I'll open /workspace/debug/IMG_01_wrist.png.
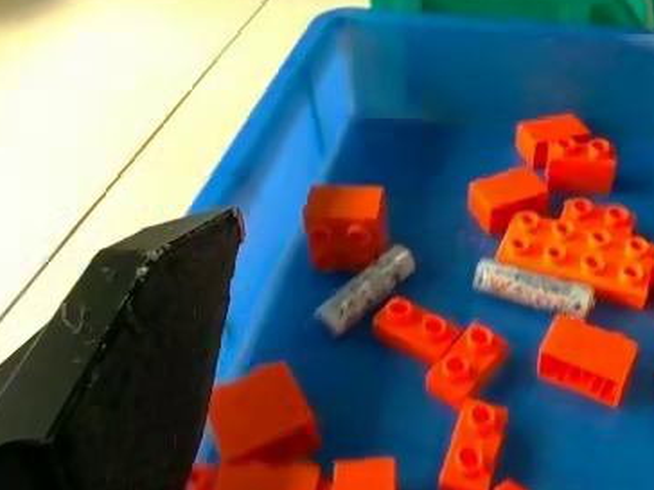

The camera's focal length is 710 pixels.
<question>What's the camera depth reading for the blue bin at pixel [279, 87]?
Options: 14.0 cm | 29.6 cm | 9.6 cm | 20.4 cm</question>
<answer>29.6 cm</answer>
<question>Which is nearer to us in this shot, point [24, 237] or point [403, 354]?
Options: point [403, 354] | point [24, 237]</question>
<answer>point [403, 354]</answer>
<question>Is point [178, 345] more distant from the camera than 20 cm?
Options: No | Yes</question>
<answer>No</answer>
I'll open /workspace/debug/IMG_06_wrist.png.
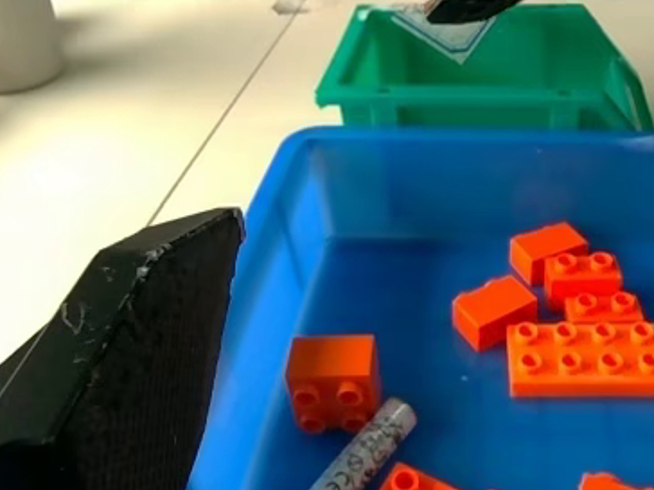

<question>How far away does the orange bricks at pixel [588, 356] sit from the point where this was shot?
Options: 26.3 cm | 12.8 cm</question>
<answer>26.3 cm</answer>
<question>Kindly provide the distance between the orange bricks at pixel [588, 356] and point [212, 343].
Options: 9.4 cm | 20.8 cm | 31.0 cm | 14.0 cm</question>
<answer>20.8 cm</answer>
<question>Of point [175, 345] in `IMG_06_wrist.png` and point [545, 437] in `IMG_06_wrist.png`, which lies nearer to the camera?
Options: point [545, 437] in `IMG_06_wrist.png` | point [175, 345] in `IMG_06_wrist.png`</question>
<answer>point [175, 345] in `IMG_06_wrist.png`</answer>
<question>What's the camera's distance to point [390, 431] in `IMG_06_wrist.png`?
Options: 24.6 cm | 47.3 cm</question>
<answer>24.6 cm</answer>
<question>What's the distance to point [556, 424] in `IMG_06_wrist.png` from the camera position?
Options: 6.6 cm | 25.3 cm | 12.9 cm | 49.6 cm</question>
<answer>25.3 cm</answer>
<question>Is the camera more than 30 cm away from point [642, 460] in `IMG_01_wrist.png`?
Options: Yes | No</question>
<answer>No</answer>
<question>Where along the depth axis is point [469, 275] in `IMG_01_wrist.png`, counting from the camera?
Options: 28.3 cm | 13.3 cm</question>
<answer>28.3 cm</answer>
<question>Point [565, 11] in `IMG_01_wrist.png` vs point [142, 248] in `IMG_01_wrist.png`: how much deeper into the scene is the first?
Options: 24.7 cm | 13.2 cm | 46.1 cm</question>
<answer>24.7 cm</answer>
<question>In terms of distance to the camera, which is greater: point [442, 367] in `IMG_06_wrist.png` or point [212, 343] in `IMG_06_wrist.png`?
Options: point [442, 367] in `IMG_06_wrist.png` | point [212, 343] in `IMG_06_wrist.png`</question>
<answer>point [442, 367] in `IMG_06_wrist.png`</answer>
